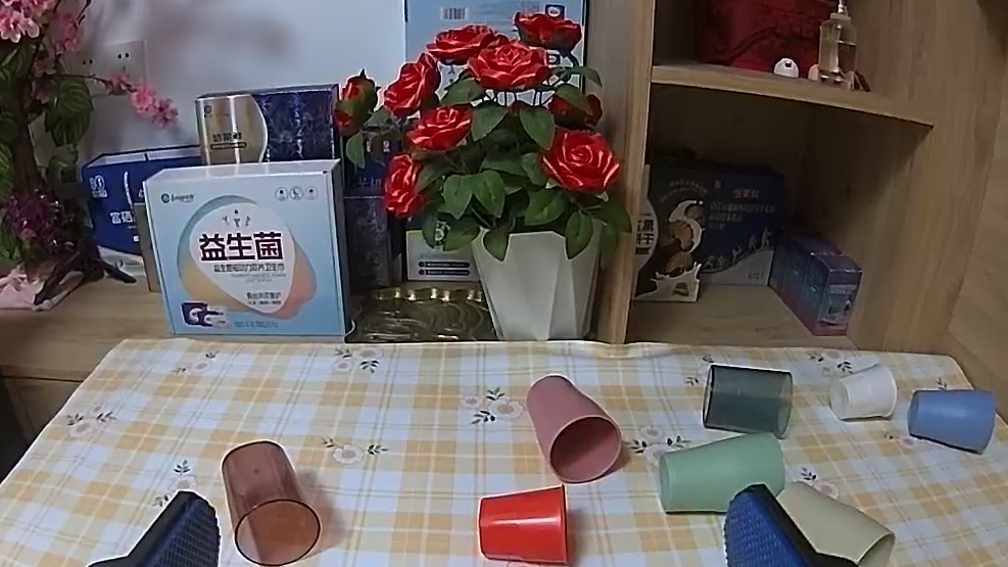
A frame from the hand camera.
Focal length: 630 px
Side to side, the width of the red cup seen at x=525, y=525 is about 7 centimetres.
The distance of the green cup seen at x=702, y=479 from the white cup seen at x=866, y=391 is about 29 centimetres.
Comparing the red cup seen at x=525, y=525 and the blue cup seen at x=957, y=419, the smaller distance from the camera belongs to the red cup.
